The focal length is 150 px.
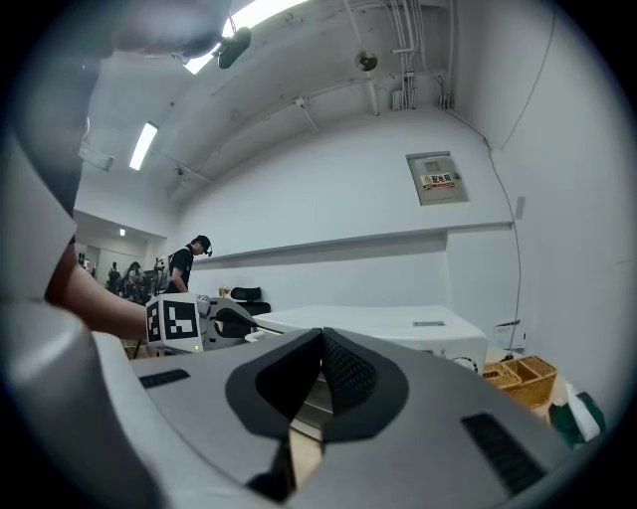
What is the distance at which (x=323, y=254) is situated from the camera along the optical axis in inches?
58.19

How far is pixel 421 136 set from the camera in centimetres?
113.9

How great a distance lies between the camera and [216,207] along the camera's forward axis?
224.3cm

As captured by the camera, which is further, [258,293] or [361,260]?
[258,293]

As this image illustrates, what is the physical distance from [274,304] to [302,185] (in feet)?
4.500

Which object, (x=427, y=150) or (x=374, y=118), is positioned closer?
(x=427, y=150)

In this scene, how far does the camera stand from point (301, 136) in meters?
1.761

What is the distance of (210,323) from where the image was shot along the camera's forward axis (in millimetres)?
209

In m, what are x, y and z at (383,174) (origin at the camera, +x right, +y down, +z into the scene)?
(0.583, -0.740, 1.238)

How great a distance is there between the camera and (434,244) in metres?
1.106

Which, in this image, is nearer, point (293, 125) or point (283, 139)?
point (293, 125)

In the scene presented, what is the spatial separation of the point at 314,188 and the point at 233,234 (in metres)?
1.273

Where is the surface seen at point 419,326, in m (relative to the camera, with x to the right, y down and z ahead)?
(0.152, 0.112, 0.194)

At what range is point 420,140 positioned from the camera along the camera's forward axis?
1139 millimetres

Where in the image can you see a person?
(188,265)

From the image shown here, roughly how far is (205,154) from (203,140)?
11.75 inches

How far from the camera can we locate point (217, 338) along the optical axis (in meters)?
0.207

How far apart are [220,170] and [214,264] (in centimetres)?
175.9
